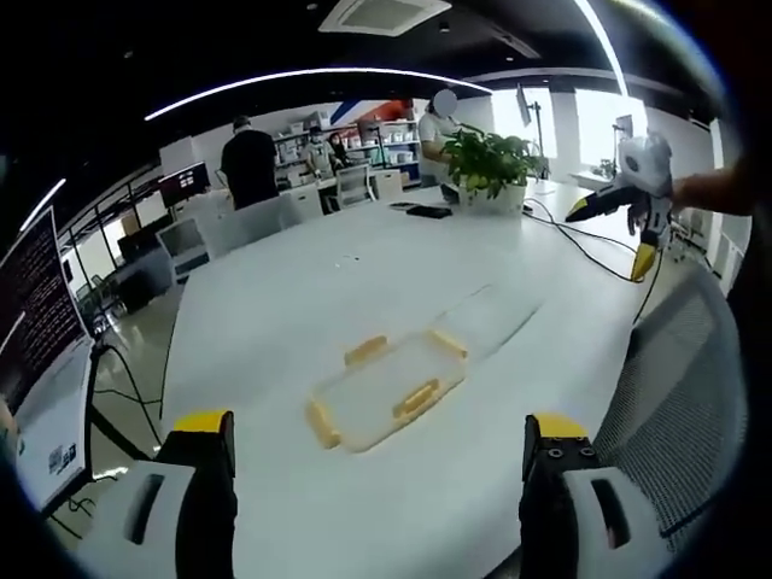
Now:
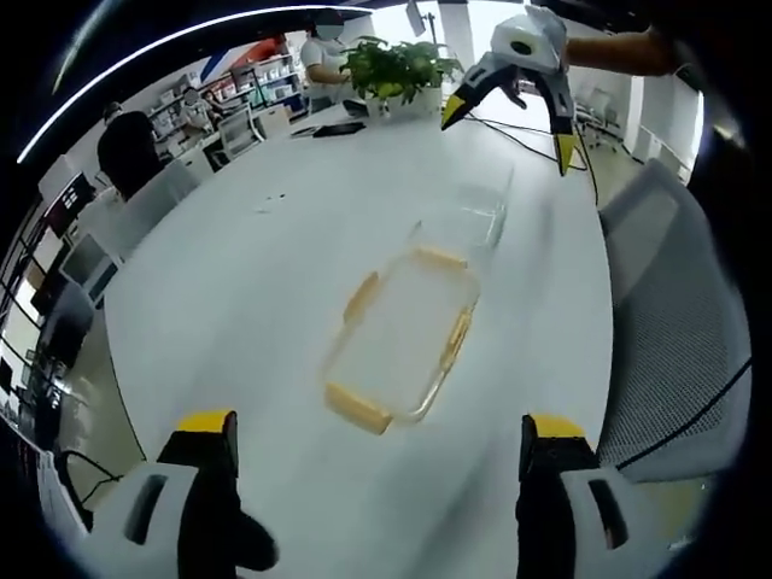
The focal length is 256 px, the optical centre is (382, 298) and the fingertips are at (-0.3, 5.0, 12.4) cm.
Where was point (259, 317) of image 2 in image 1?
[294, 342]
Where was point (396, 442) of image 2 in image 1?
[338, 458]
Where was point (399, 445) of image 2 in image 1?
[340, 462]
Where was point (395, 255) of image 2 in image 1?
[414, 330]
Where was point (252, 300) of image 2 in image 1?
[296, 328]
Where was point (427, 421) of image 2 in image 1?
[369, 453]
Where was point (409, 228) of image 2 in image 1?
[437, 313]
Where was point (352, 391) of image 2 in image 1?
[325, 413]
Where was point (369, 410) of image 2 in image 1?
[330, 430]
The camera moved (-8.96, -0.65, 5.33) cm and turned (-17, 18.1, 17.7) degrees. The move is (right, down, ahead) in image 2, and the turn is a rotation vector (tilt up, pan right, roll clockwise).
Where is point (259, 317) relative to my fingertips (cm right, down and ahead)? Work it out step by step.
In image 1: (294, 342)
Lens distortion: too large to triangulate
Depth by eye ~ 28.5 cm
Right of the camera ~ -14.8 cm
Down from the camera ~ 2.4 cm
Offset = (right, down, depth) - fingertips = (-14.8, 2.4, 28.5) - (-0.3, 5.0, 12.4) = (-14.5, -2.6, 16.1) cm
Between the fingers? no
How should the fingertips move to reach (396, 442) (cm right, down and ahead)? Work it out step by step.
In image 1: (338, 458)
Lens distortion: large, but it mostly cancels out here
Without the rotation = (338, 458) rotated by (17, -18.1, -17.7) degrees = (299, 392)
Parallax in x = 299 - 396 = -97 px
Pixels from centre = 299 - 382 = -83 px
Depth = (focal length * move right - pixels from centre * move ahead) / parallax = (256 * (-8.96) - (-83) * 5.33) / (-97) = (-2293.76 - (-442.39)) / (-97) = -1851.37 / (-97) = 19.1 cm
Right of the camera ~ 1.2 cm
Down from the camera ~ 12.1 cm
Offset = (right, down, depth) - fingertips = (1.2, 12.1, 19.1) - (-0.3, 5.0, 12.4) = (1.5, 7.1, 6.7) cm
Between the fingers? no
